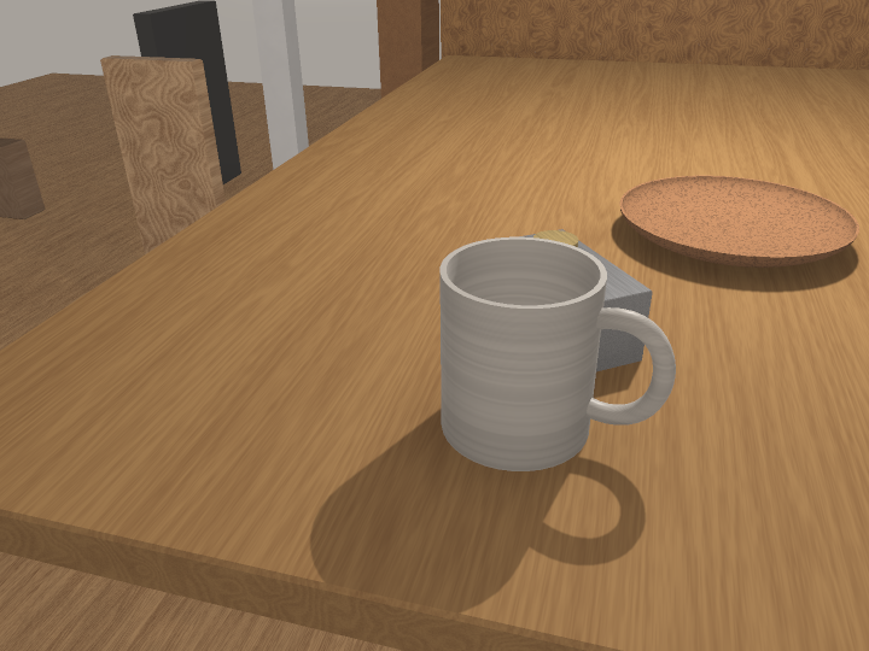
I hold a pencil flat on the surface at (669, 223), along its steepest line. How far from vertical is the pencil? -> 90°.
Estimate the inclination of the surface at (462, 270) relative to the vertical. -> 0°.
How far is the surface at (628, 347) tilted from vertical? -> 0°.
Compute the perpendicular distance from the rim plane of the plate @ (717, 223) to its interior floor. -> 2 centimetres.
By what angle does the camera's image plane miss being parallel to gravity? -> 30°.
